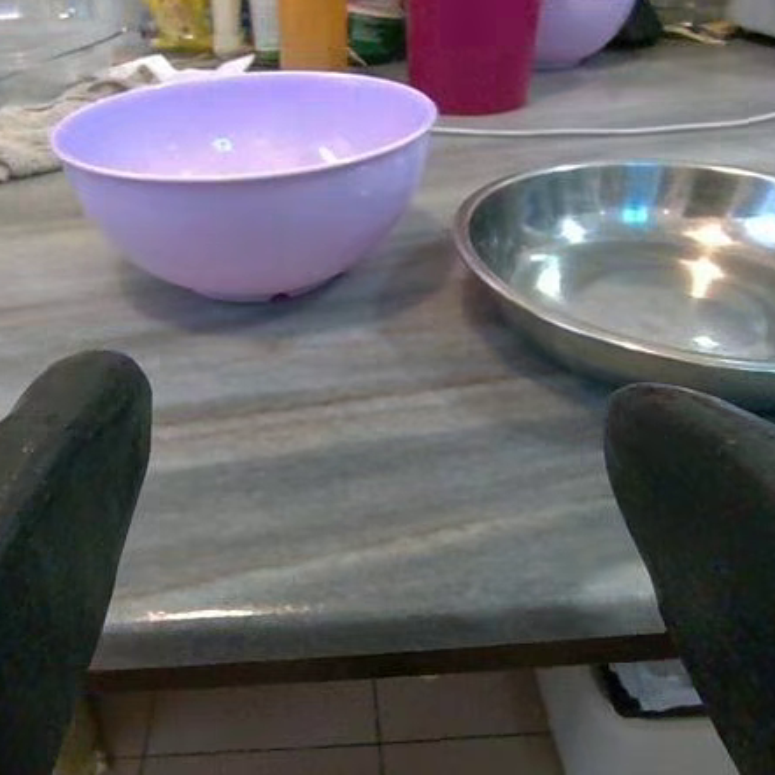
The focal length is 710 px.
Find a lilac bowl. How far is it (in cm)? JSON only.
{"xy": [244, 186], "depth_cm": 21.4}
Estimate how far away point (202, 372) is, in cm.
24.5
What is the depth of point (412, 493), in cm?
19.5
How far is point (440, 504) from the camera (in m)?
0.19
